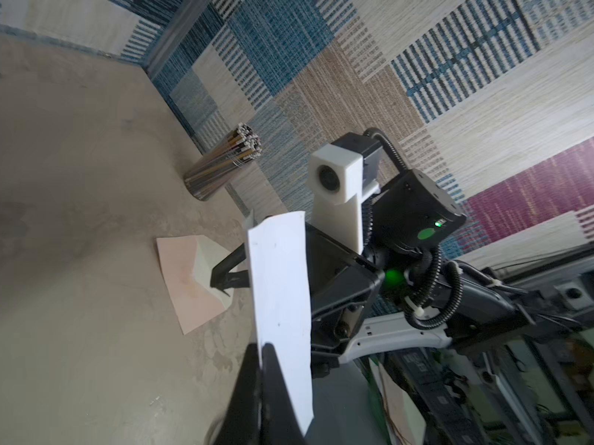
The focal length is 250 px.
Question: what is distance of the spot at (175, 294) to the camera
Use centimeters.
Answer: 40.7 cm

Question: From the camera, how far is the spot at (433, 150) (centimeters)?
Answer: 65.0 cm

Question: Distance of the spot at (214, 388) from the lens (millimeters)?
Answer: 398 mm

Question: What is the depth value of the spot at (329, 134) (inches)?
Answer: 26.5 in

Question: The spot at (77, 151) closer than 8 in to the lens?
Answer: No

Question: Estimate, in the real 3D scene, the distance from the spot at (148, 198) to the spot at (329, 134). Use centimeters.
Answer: 46.6 cm

